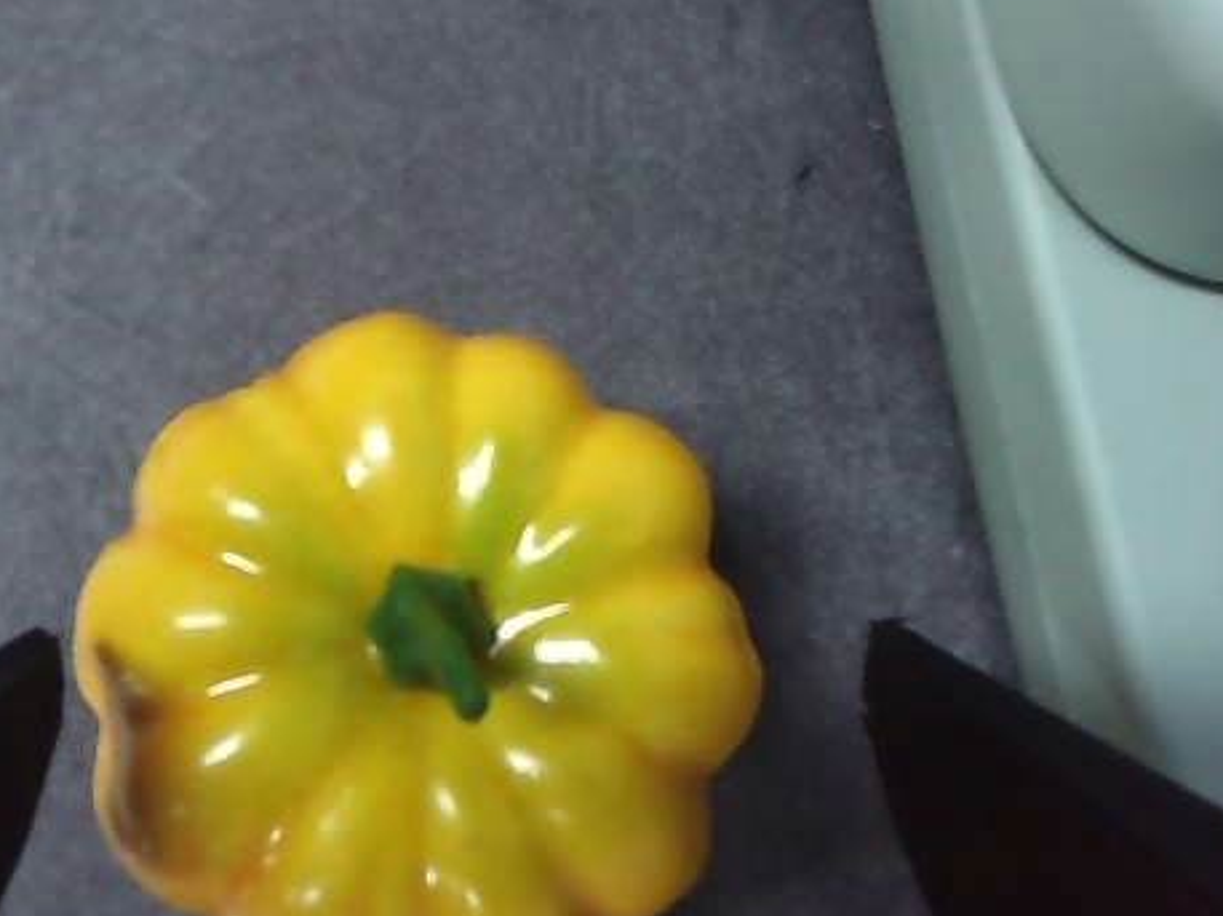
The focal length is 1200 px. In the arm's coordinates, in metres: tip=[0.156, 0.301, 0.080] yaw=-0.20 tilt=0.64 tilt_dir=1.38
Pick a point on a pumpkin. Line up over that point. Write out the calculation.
Pumpkin: pixel (420, 797)
Where the gripper would land: (471, 667)
Gap right in the picture ≈ -0.005 m
Gap up in the picture ≈ -0.012 m
Picture right, in the arm's axes = (cos(yaw), sin(yaw)) = (cos(-0.20), sin(-0.20)) = (0.980, -0.199)
Picture up, in the arm's axes = (-sin(yaw), cos(yaw)) = (0.199, 0.980)
Move = gap right · picture right + gap up · picture up = -0.005 · (0.980, -0.199) + (-0.012) · (0.199, 0.980) = (-0.007, -0.011) m
Goal = tip + move = (0.156, 0.301) + (-0.007, -0.011) = (0.149, 0.290) m
Distance to move = √((-0.007)² + (-0.011)²) = 0.013 m
Lined up before the move (within 0.02 m)? 0.013 < 0.02, so yes
